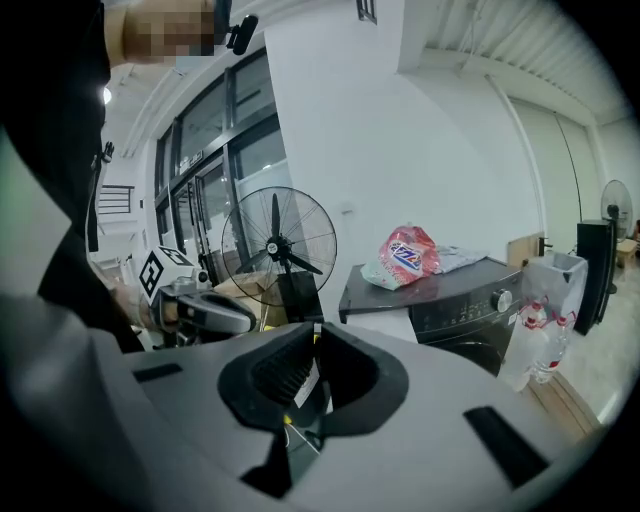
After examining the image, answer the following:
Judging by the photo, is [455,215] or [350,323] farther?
[455,215]

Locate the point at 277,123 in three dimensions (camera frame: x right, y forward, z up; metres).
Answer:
(-0.510, 1.468, 1.556)

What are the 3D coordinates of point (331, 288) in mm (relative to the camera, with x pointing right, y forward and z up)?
(99, 1219, -308)

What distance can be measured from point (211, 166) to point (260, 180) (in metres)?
1.00

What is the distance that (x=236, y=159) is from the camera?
1.77 metres

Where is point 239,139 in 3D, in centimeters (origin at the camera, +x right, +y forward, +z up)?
(-107.0, 159.7, 149.7)

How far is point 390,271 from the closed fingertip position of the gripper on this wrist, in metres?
0.44

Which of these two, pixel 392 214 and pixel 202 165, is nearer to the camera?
pixel 392 214

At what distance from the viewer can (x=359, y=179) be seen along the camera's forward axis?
1050 mm

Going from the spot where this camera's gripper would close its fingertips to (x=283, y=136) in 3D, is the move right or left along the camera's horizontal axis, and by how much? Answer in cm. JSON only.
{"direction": "left", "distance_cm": 31.6}

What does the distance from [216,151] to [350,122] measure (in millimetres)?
1912

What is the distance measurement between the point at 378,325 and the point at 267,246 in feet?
2.44

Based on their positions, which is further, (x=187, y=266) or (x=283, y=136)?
(x=283, y=136)

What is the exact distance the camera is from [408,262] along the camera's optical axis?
0.46 metres

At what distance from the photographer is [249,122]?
1.46 meters

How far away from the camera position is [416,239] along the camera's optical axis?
1.614 feet

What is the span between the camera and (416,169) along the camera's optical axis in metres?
0.92

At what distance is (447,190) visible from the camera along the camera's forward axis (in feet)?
2.89

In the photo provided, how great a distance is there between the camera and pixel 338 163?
106.8 cm

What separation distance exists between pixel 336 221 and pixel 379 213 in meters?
0.33

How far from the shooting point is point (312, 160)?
1115 mm

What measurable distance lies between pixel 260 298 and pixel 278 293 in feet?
0.79

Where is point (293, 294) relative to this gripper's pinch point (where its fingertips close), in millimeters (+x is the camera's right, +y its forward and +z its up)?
(-185, 971, -267)

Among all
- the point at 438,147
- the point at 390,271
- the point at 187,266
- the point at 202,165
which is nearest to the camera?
the point at 187,266

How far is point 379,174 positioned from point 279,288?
4.501 feet

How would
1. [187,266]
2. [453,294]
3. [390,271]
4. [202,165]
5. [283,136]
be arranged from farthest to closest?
[202,165] → [283,136] → [390,271] → [453,294] → [187,266]

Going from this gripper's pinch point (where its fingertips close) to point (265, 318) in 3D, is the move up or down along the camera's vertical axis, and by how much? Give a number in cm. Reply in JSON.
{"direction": "down", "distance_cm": 51.6}
